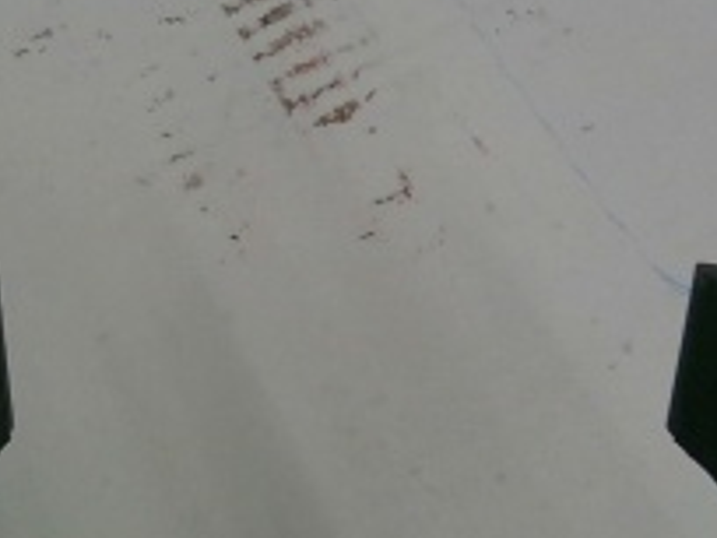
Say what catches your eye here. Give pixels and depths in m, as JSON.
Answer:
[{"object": "white sheet", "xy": [261, 360], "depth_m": 0.221}]

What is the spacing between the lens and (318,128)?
25.2 cm

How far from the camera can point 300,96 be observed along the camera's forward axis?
0.836ft

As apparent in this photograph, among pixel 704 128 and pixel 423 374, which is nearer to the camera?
pixel 423 374

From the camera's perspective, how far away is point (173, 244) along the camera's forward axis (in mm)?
229

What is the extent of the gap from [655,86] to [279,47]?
5.24 inches

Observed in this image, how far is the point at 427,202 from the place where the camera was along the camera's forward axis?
0.817ft

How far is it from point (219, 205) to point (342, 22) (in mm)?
83

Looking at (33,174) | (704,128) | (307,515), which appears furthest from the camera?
(704,128)

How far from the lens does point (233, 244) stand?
23.2 centimetres

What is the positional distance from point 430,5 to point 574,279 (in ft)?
0.362

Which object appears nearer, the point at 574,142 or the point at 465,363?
the point at 465,363

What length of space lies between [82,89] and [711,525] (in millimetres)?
230

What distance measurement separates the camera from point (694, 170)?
0.271 meters

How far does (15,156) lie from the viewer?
230 millimetres

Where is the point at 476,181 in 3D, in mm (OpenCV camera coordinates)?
(37, -29, 255)

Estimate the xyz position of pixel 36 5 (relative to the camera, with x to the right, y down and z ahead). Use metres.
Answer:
(-0.111, -0.091, 0.250)

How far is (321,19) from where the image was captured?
0.268 metres
